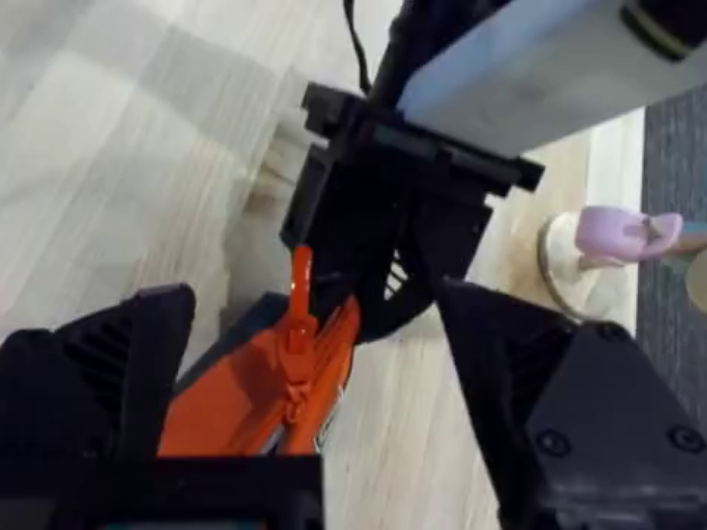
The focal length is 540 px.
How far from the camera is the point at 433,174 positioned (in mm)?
225

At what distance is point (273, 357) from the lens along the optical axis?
0.255 meters

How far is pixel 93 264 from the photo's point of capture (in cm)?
28.8

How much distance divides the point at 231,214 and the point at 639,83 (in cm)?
24.0

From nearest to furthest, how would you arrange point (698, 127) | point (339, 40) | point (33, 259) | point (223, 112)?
point (33, 259) → point (223, 112) → point (339, 40) → point (698, 127)

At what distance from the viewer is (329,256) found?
24.0 cm

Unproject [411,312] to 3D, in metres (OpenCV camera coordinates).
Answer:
(0.029, 0.024, 0.272)

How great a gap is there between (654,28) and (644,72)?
3.3 centimetres

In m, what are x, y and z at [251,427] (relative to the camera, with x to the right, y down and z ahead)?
(-0.044, 0.069, 0.227)

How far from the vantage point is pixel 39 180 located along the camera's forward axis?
0.926 ft

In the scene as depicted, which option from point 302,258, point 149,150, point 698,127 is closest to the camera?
point 302,258

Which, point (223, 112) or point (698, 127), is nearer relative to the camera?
point (223, 112)

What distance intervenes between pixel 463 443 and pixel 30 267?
1.009 ft

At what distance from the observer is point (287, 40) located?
399mm

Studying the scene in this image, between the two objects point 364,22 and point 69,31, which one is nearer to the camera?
point 69,31

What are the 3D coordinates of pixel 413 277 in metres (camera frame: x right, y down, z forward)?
(0.029, 0.006, 0.267)

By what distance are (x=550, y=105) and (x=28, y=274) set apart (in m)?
0.256

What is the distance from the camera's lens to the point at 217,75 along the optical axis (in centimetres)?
35.9

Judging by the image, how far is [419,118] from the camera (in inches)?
8.34

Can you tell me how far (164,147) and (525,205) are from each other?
0.325 meters

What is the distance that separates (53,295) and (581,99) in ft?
0.851

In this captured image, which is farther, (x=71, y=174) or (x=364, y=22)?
(x=364, y=22)

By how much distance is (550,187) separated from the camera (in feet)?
1.736
